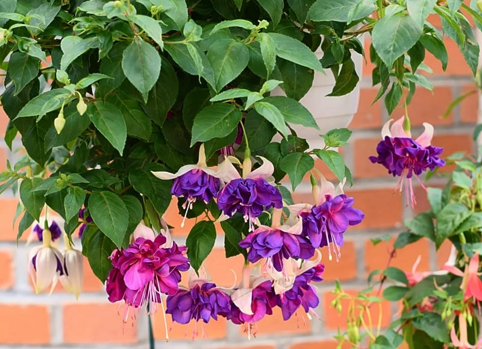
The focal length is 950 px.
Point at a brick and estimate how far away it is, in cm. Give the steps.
Pixel: (188, 328)
Endpoints: (152, 327), (225, 330)
Span in pixels = √((225 − 152)² + (330 − 327)²) = 73 px
Actual span ≈ 10.4 cm
Depth = focal length × actual span ÷ span in pixels = 950 × 10.4 ÷ 73 = 135.3 cm
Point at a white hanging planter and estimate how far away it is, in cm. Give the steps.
Pixel: (326, 104)
Endpoints: (307, 140), (354, 53)
Span in pixels = √((354 − 307)² + (140 − 53)²) = 99 px
Actual span ≈ 9.5 cm
Depth = focal length × actual span ÷ span in pixels = 950 × 9.5 ÷ 99 = 91.2 cm
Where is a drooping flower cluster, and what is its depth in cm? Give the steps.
Pixel: (146, 272)
Endpoints: (108, 295), (185, 248)
Span in pixels = √((185 − 108)² + (295 − 248)²) = 90 px
Actual span ≈ 7.4 cm
Depth = focal length × actual span ÷ span in pixels = 950 × 7.4 ÷ 90 = 78.1 cm
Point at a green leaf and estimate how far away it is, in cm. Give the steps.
Pixel: (162, 94)
Endpoints: (155, 122), (170, 63)
Span in pixels = √((170 − 155)² + (122 − 63)²) = 61 px
Actual span ≈ 4.9 cm
Depth = focal length × actual span ÷ span in pixels = 950 × 4.9 ÷ 61 = 76.3 cm
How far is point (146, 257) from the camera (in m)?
0.78
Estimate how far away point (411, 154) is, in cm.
89.4
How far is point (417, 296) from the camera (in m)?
1.17
